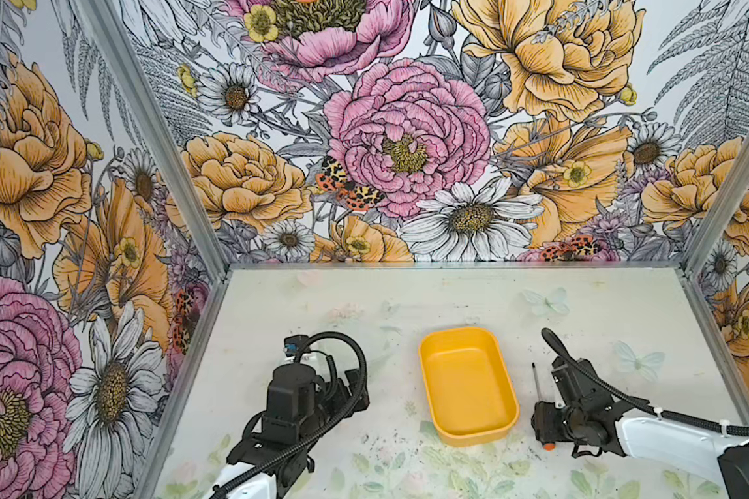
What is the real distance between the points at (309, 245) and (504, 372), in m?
0.597
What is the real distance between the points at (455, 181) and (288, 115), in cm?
36.7
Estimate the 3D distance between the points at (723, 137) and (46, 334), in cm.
126.0
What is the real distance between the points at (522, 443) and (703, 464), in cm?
42.3
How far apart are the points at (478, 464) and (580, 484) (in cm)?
18.6
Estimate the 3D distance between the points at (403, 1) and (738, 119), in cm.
69.2
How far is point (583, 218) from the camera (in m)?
1.177
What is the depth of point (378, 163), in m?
1.060
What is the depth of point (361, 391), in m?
0.653
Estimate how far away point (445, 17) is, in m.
0.851
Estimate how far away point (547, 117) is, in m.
0.983
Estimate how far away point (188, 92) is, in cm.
93.7
